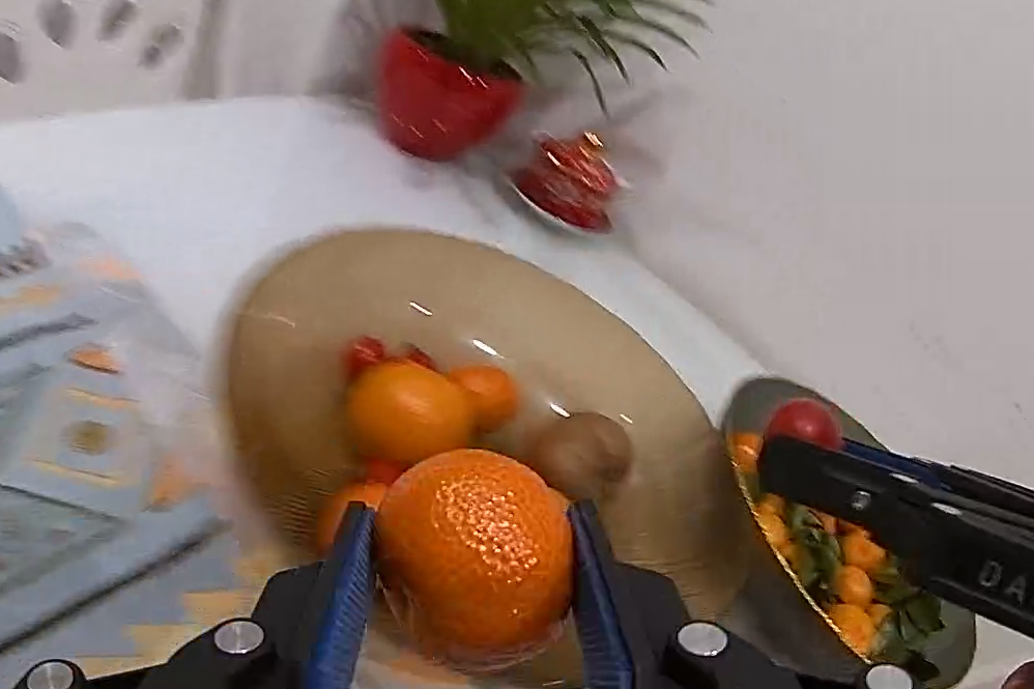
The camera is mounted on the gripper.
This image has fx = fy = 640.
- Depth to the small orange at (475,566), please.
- It's about 9.8 cm away.
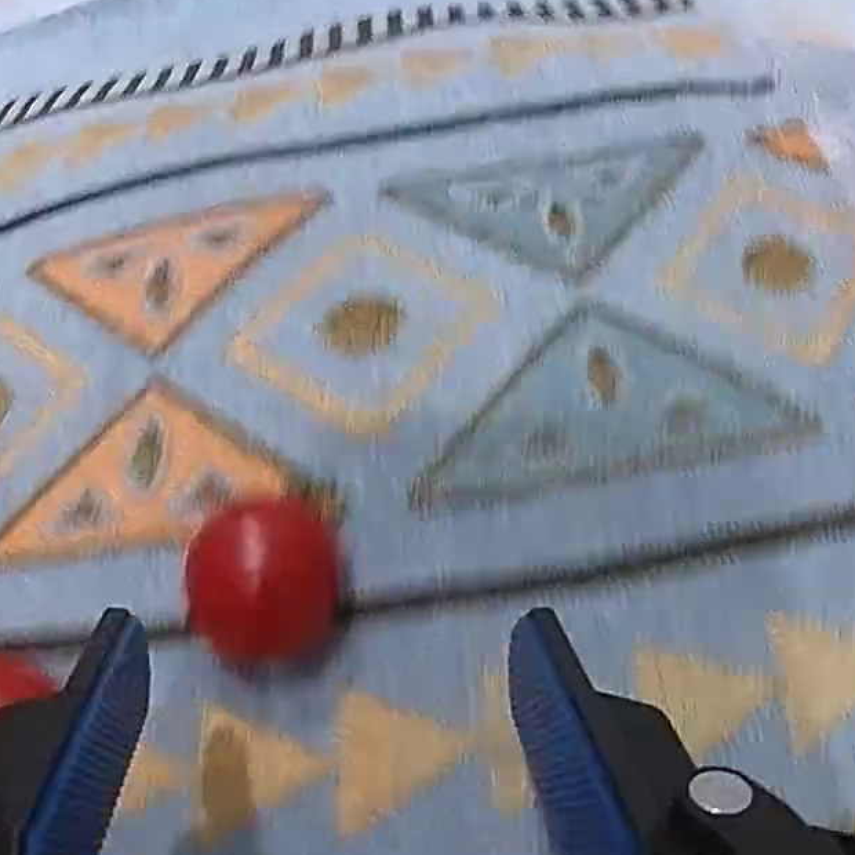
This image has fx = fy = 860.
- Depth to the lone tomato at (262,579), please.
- It's about 14.5 cm away.
